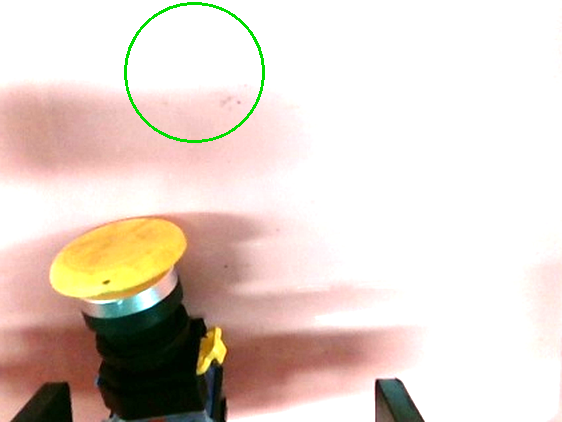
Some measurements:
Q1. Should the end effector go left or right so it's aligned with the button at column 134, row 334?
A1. left

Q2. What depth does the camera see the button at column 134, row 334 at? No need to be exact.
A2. 15 centimeters

